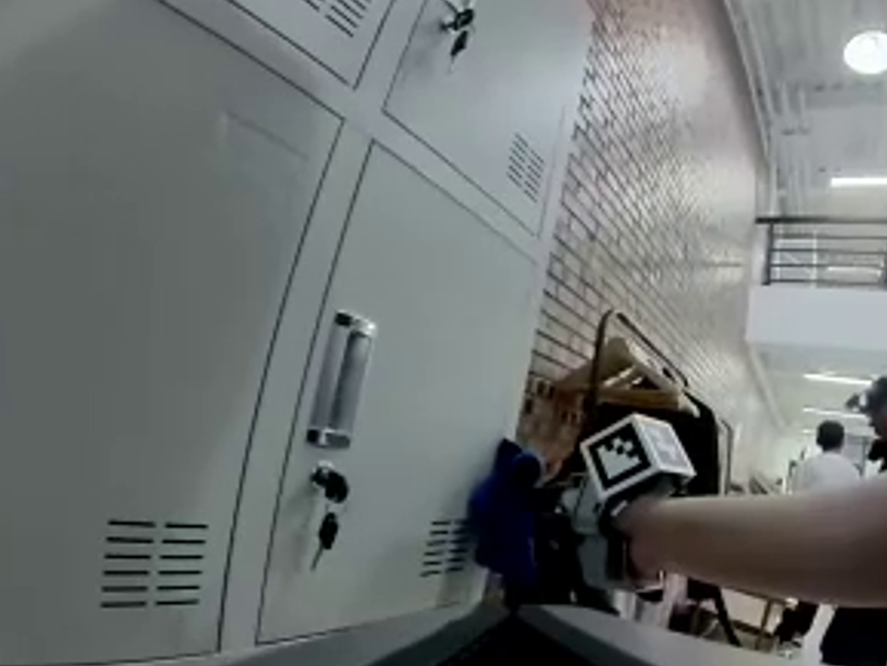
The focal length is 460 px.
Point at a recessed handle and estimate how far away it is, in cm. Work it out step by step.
Location: (348, 354)
Opposite edges: (328, 445), (357, 316)
Size in pixels = √((357 − 328)² + (445 − 316)²) = 132 px
Real size ≈ 10.6 cm
Depth = focal length × real size ÷ size in pixels = 460 × 10.6 ÷ 132 = 36.9 cm
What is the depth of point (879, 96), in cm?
352.2
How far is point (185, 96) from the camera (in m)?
0.231
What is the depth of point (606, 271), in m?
1.867
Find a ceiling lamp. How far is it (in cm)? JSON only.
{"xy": [873, 47], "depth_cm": 316.3}
